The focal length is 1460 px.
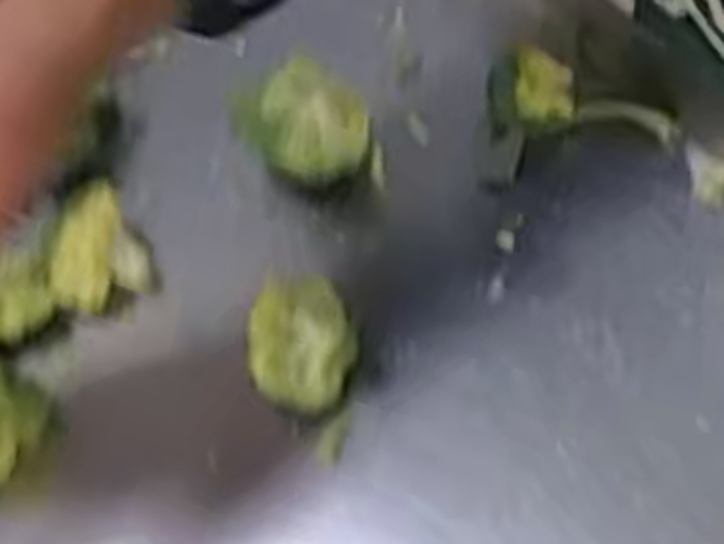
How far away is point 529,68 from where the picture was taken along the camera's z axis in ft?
1.96

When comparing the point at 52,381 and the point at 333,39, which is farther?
the point at 333,39

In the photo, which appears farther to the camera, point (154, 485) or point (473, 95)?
point (473, 95)

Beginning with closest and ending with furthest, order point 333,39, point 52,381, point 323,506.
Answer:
point 323,506 < point 52,381 < point 333,39

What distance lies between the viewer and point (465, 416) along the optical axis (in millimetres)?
547

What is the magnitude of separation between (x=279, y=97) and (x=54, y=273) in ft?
0.39

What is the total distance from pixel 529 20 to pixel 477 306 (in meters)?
0.15

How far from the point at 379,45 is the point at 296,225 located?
3.97 inches

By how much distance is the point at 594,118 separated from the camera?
24.12 inches

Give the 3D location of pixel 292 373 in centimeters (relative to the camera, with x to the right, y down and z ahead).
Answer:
(-2.6, 3.8, 54.8)

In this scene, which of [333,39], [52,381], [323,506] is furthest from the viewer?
[333,39]

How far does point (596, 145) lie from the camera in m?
0.61

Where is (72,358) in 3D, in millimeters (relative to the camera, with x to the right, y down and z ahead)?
(-120, 36, 606)

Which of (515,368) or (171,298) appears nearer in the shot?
(515,368)

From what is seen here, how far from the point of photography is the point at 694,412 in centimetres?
53.1

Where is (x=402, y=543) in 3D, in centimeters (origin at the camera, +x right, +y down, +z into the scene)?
(1.4, 9.7, 52.2)

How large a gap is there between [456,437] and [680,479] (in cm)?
8.4

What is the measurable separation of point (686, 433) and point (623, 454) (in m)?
0.02

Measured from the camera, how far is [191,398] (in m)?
0.58

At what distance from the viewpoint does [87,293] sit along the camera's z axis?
0.60 meters

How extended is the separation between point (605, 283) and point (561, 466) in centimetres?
8.0

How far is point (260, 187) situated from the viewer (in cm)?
64.5

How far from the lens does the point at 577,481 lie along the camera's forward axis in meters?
0.52
